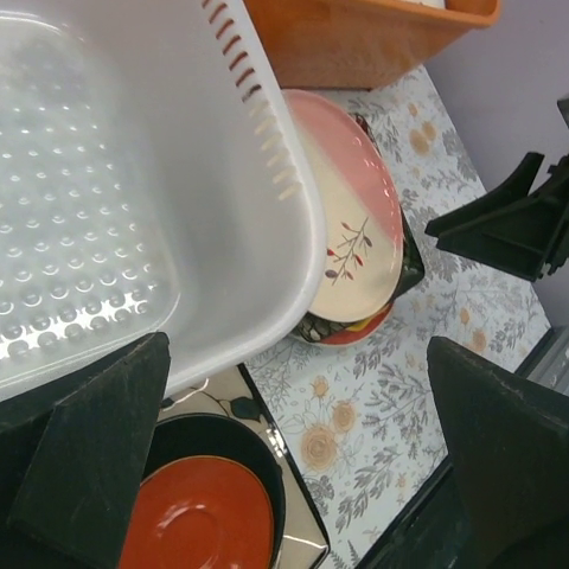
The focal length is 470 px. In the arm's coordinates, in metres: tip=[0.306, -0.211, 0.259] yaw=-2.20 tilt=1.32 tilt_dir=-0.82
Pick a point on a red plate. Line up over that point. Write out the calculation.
Red plate: pixel (200, 516)
Where the gripper would land: (178, 387)
Offset right in the image ≈ 0.065 m
Offset up in the image ≈ -0.066 m
Image right, in the arm's axes = (cos(yaw), sin(yaw)) = (cos(-2.20), sin(-2.20)) = (-0.589, -0.808)
Image up, in the arm's axes = (-sin(yaw), cos(yaw)) = (0.808, -0.589)
Move = offset right * image right + offset up * image up = 0.065 * (-0.589, -0.808) + (-0.066) * (0.808, -0.589) = (-0.092, -0.014) m
Goal = tip + move = (0.306, -0.211) + (-0.092, -0.014) = (0.214, -0.225) m
Length of the move = sqrt((-0.092)^2 + (-0.014)^2) = 0.093 m
Lined up before the move (within 0.02 m)? 0.093 >= 0.02, so no
